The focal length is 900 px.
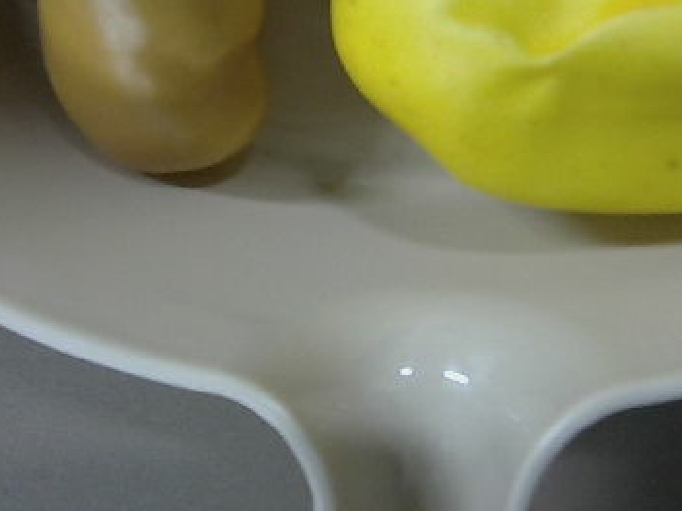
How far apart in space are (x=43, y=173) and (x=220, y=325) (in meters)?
0.048

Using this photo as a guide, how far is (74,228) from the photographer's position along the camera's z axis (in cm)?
16.6

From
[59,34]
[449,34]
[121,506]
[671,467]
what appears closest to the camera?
[449,34]

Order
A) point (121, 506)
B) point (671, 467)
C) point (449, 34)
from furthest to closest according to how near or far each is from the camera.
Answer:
1. point (121, 506)
2. point (671, 467)
3. point (449, 34)

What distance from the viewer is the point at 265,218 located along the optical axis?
17.7cm

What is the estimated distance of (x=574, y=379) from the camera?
0.144 metres

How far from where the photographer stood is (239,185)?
18.0 cm

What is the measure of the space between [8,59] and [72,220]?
0.125 ft

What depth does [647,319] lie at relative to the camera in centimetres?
14.7

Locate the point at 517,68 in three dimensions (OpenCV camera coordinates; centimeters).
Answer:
(2.6, -2.7, 13.0)

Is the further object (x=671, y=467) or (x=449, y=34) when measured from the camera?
(x=671, y=467)

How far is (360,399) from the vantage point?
150 millimetres

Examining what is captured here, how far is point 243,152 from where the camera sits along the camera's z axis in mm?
181

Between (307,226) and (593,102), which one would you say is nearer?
(593,102)

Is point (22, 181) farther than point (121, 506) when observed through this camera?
No

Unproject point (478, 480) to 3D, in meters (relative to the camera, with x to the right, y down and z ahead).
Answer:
(0.022, 0.037, 0.147)

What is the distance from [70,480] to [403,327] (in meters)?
0.086

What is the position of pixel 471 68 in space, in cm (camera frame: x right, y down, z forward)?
(1.9, -2.7, 13.2)

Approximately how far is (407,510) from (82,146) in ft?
0.301

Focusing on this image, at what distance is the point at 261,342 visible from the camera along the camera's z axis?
15.3cm

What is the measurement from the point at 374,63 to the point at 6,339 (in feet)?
0.340

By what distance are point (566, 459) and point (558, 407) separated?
0.131 feet

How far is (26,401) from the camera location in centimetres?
19.4
